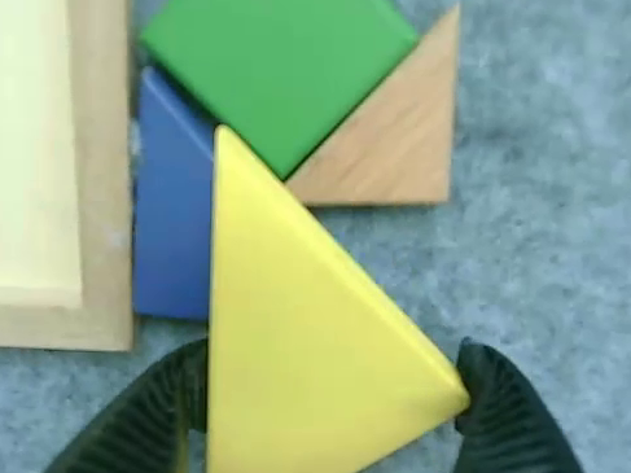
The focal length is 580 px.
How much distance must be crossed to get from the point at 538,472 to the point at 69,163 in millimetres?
100

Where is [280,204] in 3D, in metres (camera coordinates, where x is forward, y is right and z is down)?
(0.096, -0.006, -0.005)

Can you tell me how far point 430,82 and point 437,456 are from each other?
86mm

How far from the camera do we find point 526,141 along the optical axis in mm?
116

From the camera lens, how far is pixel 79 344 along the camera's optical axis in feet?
0.418

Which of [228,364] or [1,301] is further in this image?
[1,301]

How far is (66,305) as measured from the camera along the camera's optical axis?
126 millimetres

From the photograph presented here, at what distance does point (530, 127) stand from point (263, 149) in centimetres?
5.2

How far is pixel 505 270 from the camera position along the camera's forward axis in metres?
0.124

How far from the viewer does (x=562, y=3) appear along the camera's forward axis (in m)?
0.108

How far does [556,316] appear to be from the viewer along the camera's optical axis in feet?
0.417

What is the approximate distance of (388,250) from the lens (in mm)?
123

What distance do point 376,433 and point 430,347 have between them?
0.061 feet

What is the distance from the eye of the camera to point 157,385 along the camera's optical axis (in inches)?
4.08

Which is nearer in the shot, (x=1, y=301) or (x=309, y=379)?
(x=309, y=379)

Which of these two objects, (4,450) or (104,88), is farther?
(4,450)

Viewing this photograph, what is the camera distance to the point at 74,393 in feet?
0.441

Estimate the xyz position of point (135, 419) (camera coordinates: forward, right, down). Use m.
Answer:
(0.095, -0.030, 0.030)

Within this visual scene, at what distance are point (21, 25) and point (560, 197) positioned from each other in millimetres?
110

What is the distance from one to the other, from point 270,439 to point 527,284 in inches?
2.48

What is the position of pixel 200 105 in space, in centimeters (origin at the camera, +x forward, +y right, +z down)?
(11.5, -2.3, -2.6)
